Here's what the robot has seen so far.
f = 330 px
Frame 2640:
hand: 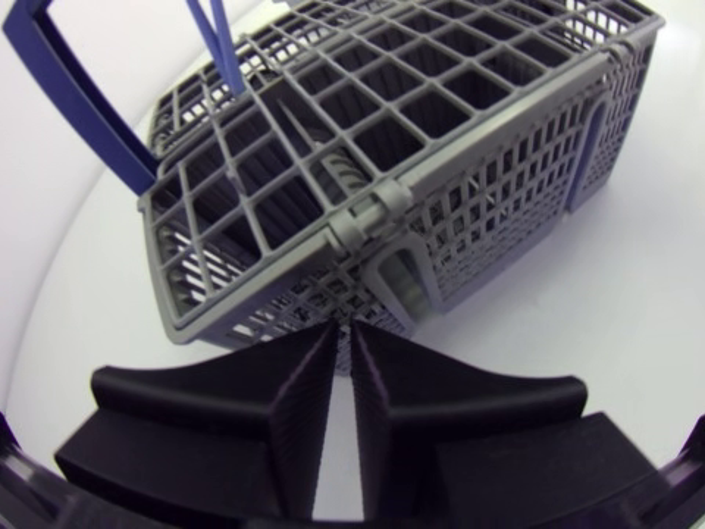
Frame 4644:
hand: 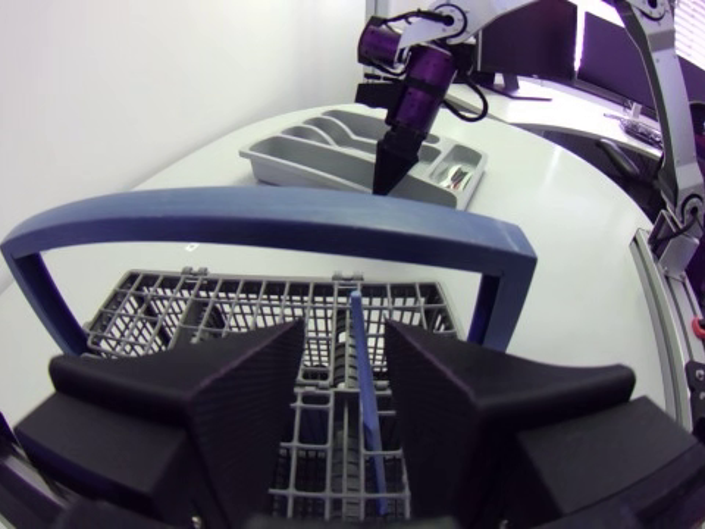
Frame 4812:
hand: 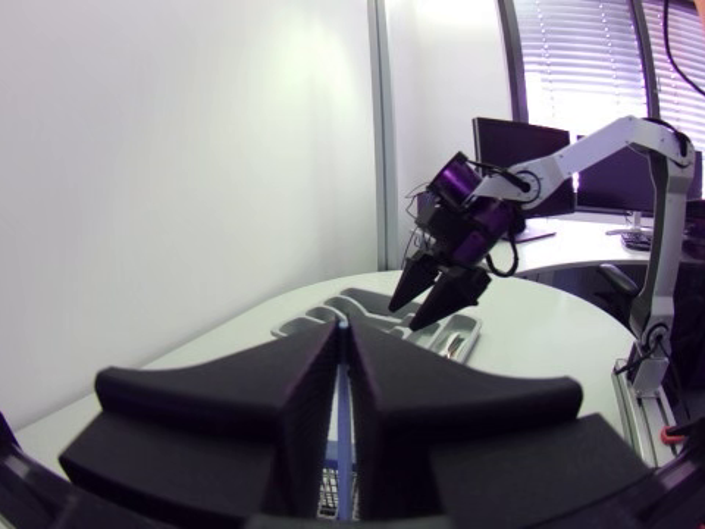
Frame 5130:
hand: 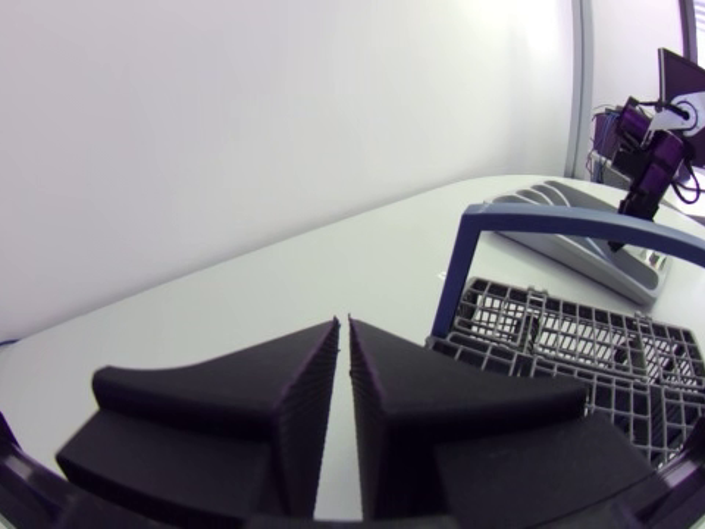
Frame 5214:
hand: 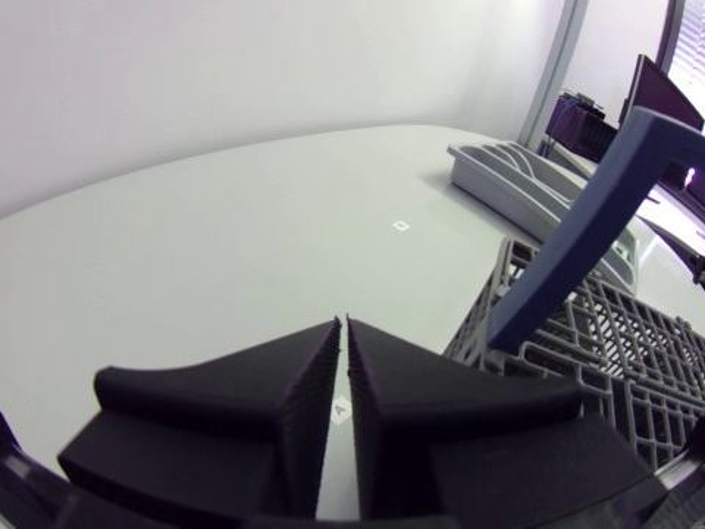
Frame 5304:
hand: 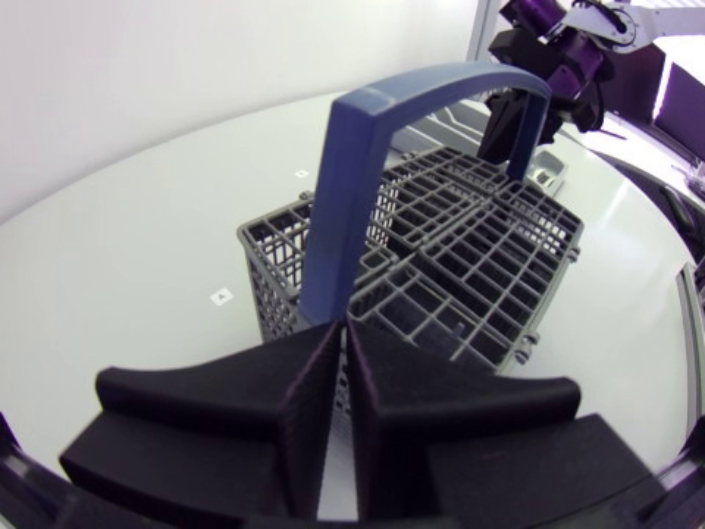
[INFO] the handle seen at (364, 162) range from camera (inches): 3.6
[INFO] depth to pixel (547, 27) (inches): 9.1
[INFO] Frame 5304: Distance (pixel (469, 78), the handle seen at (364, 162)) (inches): 2.2
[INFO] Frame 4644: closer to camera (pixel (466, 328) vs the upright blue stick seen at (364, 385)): upright blue stick seen at (364, 385)
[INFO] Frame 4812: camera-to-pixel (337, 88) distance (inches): 44.8
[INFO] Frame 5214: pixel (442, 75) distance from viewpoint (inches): 29.2
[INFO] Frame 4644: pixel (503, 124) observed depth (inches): 33.0
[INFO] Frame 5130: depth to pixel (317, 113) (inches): 21.8
